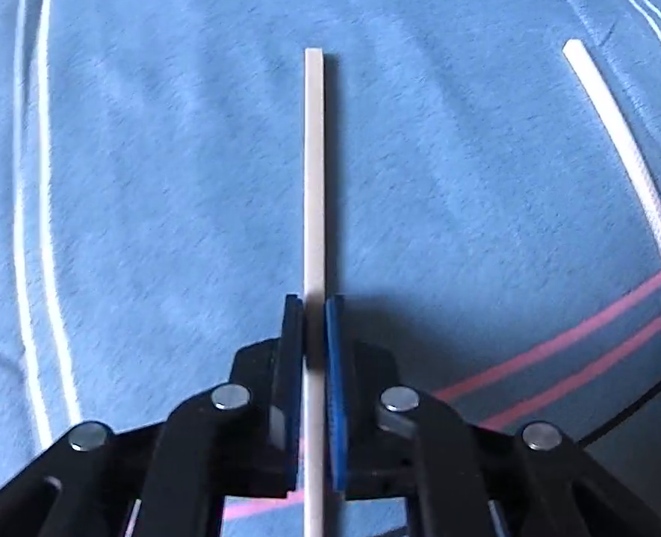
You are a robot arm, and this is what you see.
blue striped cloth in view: yes
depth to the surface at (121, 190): 143 mm
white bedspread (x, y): not in frame
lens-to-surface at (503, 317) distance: 139 mm
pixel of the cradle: no cradle visible
